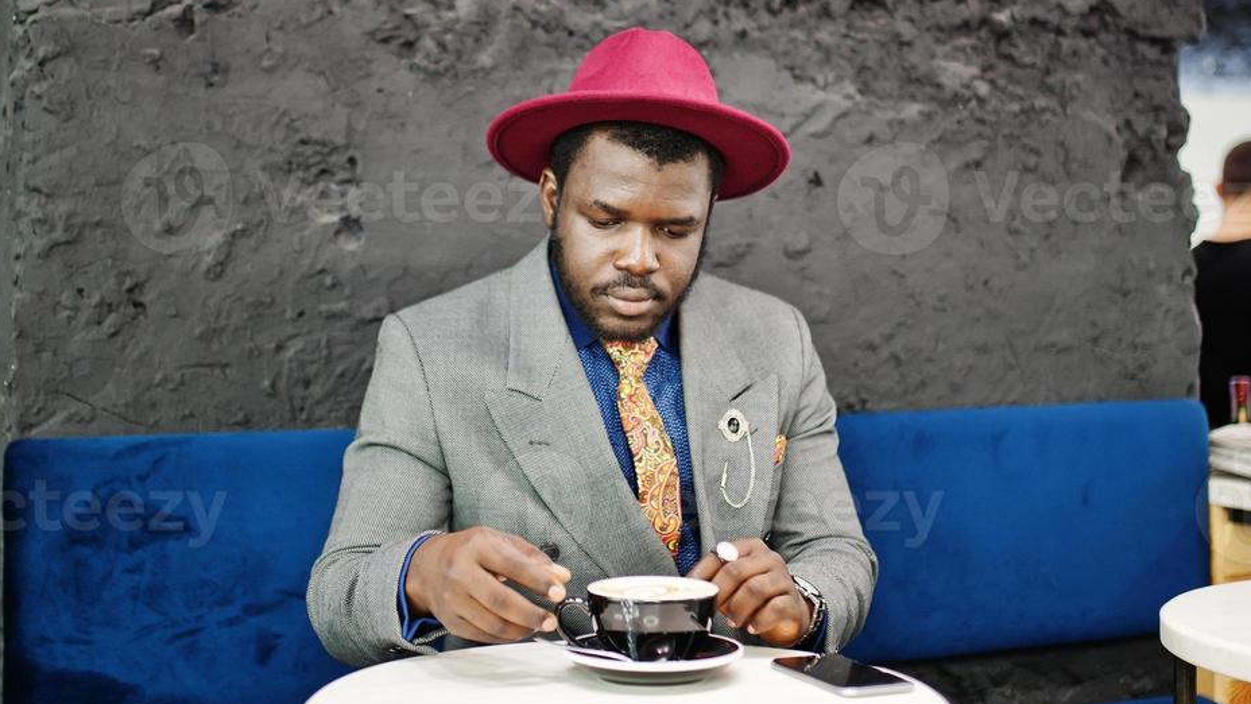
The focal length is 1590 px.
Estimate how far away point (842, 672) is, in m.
1.668
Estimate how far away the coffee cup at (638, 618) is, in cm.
161.2
